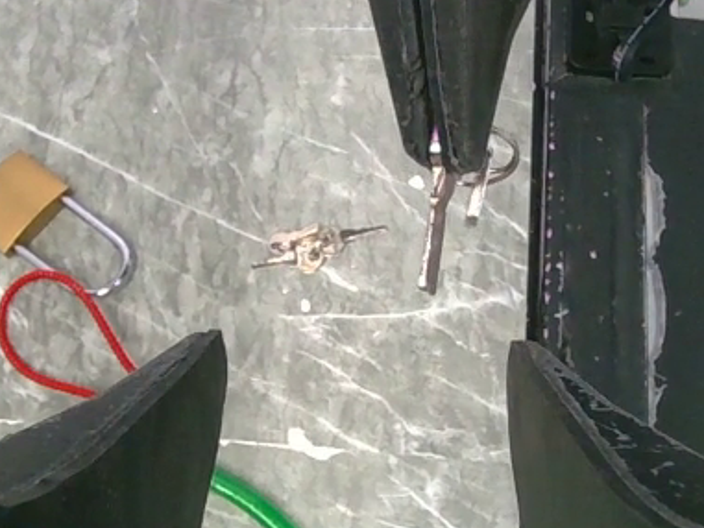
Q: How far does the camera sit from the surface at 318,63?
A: 22 inches
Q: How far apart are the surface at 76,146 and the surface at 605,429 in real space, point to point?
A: 20 inches
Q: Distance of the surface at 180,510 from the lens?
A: 5 inches
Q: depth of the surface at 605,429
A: 4 inches
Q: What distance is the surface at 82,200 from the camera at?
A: 21 inches
